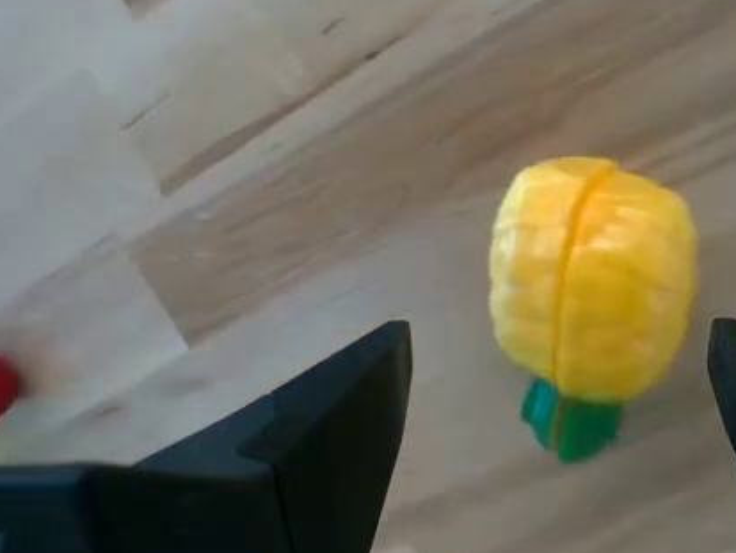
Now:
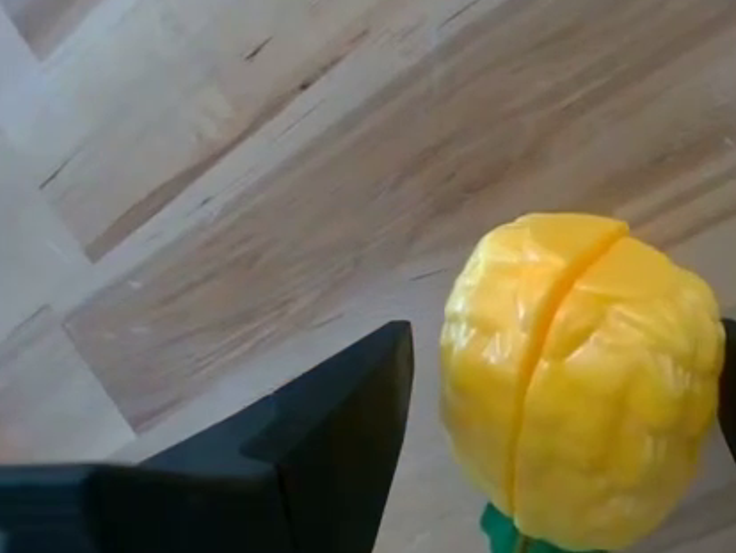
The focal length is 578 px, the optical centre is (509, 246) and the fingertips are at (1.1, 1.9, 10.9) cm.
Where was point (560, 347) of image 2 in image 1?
[586, 236]
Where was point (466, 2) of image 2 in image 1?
out of view
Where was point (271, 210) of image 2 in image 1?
[331, 156]
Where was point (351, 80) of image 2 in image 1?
[411, 54]
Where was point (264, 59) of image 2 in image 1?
[337, 33]
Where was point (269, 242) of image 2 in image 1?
[327, 183]
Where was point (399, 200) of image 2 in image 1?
[440, 153]
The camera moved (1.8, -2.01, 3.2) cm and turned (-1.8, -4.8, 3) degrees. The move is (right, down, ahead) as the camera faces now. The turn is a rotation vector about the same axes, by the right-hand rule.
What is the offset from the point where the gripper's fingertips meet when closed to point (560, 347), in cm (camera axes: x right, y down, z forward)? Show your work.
Same point in image 1: (586, 236)
Lens distortion: small
With the camera's turn undone = (586, 236) rotated by (1.8, 4.8, -3) degrees = (635, 212)
Disparity in y = 212 - 347 = -135 px
Pixels from centre = 212 - 246 = -34 px
Depth = (focal length * move down - pixels from centre * move ahead) / disparity = (578 * (-2.01) - (-34) * 3.2) / (-135) = (-1161.78 - (-108.8)) / (-135) = -1052.98 / (-135) = 7.8 cm
Right of the camera = (x - centre x) * depth / focal length = (560 - 509) * 7.8 / 578 = 0.7 cm
Down from the camera = (y - centre y) * depth / focal length = (347 - 246) * 7.8 / 578 = 1.4 cm
From the fingertips = (right, down, depth) - fingertips = (0.7, 1.4, 7.8) - (1.1, 1.9, 10.9) = (-0.4, -0.5, -3.1) cm
Between the fingers? maybe
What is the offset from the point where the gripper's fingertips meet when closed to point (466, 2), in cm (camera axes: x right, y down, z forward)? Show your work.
Same point in image 1: out of view, so can't triangulate
Depth by eye ≈ 11.8 cm
Right of the camera = (x - centre x) * depth / focal length = (466 - 509) * 11.8 / 578 = -0.9 cm
Down from the camera = (y - centre y) * depth / focal length = (2 - 246) * 11.8 / 578 = -5.0 cm
From the fingertips = (right, down, depth) - fingertips = (-0.9, -5.0, 11.8) - (1.1, 1.9, 10.9) = (-2.0, -6.9, 0.9) cm
Between the fingers? no
